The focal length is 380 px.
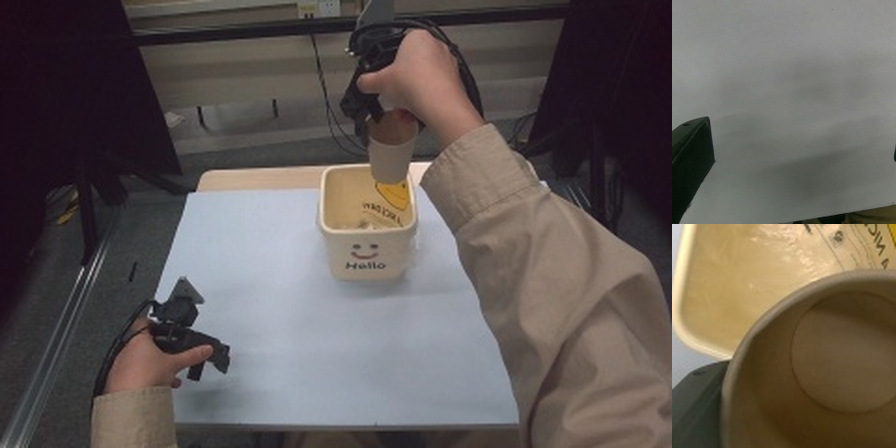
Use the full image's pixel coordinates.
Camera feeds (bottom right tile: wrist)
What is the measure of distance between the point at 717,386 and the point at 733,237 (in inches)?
11.63

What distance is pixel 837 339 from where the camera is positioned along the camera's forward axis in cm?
16.6

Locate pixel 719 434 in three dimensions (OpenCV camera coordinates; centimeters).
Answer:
(-1.4, 2.2, 8.6)

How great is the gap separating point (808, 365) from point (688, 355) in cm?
26.8

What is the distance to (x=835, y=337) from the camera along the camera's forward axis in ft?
0.544

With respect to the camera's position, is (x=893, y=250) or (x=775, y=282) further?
(x=775, y=282)

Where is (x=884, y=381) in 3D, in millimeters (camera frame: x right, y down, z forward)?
(46, 20, 166)

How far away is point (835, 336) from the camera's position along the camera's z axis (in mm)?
166

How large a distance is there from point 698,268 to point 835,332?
0.142m

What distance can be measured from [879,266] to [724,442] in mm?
276

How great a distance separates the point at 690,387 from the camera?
8.5 centimetres

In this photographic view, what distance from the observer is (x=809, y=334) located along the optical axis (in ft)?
0.548

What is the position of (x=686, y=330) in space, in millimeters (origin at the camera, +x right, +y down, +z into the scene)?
(-62, -3, 255)

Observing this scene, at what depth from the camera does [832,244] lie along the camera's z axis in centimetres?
36.8

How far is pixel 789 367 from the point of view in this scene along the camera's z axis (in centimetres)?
16.6

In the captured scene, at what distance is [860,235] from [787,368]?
0.223 meters

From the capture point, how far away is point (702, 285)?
288mm

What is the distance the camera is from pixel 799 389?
16.9 centimetres

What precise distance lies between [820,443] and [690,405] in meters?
0.079
